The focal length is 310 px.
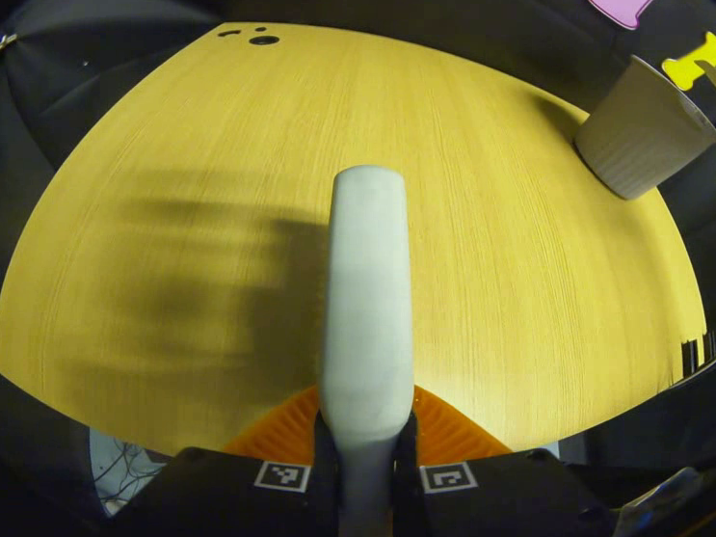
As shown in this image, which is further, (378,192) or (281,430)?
(378,192)

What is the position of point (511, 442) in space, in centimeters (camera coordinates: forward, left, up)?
(19.5, -12.5, -16.6)

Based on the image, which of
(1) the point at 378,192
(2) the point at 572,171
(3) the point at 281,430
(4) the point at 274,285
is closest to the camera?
(3) the point at 281,430

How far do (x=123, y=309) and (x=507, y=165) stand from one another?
1.461 feet

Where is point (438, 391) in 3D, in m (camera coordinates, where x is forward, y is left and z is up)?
(0.209, -0.060, -0.106)

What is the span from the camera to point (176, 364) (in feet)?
0.587

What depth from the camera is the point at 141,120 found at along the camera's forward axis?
10.37 inches

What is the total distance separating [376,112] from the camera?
1.110 ft

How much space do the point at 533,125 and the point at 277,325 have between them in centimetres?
52.8

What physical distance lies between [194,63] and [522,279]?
22.45 inches

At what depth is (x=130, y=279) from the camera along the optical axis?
0.195 meters

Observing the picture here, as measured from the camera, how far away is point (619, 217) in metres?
0.361

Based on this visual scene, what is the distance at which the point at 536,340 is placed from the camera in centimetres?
24.2

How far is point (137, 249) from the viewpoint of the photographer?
0.207m

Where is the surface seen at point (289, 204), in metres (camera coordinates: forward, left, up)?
(0.254, 0.059, 0.061)

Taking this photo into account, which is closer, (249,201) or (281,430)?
(281,430)

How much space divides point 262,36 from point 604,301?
2.416 feet

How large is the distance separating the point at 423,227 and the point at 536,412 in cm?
22.0

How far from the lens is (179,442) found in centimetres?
15.4

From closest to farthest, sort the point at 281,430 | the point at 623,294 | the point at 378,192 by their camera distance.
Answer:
the point at 281,430 → the point at 378,192 → the point at 623,294

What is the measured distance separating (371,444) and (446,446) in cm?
2.7

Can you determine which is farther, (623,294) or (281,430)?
(623,294)

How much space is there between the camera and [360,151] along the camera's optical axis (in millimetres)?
300
